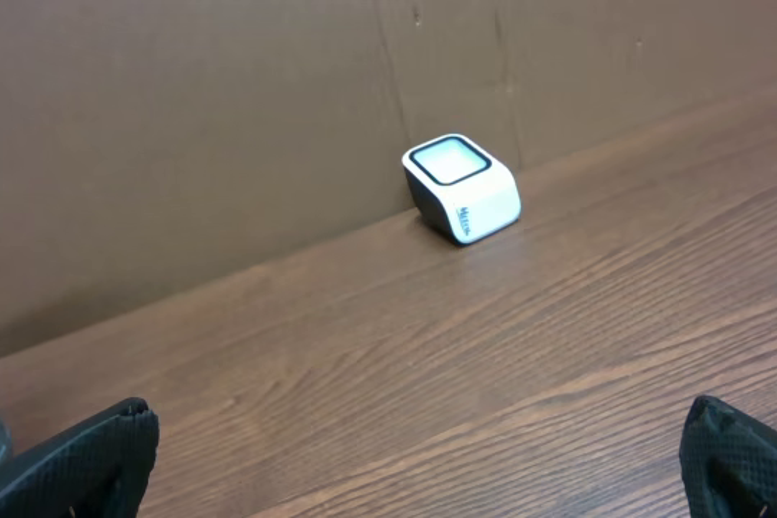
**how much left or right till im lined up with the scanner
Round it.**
2 in to the right

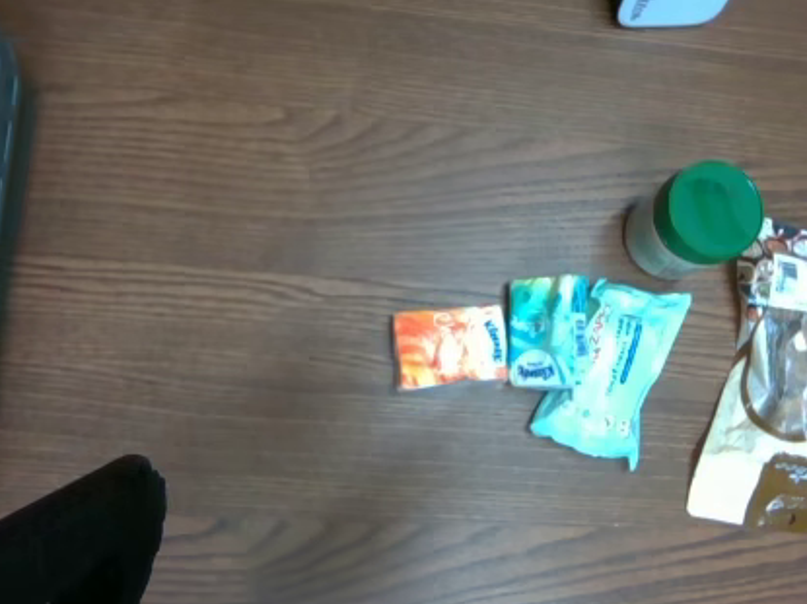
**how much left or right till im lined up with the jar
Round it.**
5 in to the right

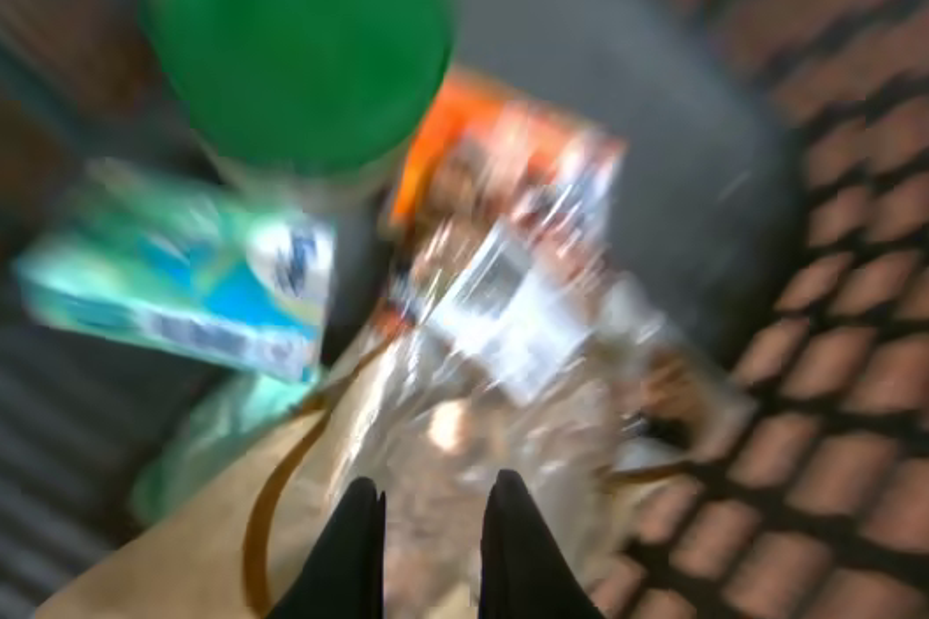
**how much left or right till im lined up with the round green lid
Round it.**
1 in to the left

